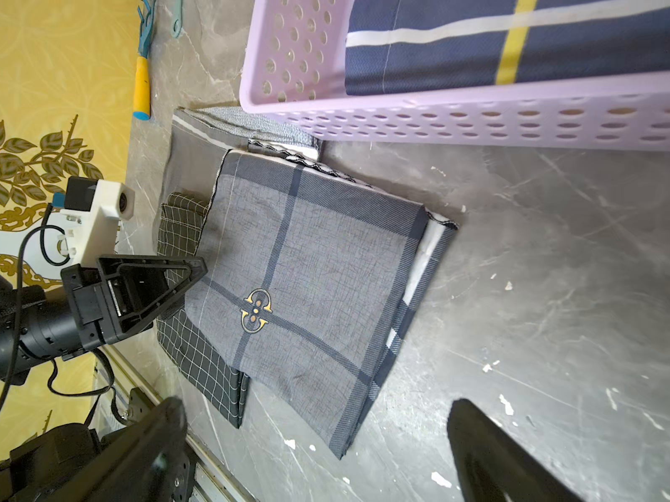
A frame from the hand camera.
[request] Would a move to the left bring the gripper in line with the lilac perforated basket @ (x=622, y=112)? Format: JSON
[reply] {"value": false}
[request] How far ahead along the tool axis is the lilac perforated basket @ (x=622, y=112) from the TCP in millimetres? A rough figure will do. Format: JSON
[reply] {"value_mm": 58}
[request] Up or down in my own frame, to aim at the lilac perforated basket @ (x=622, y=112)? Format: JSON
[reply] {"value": "up"}
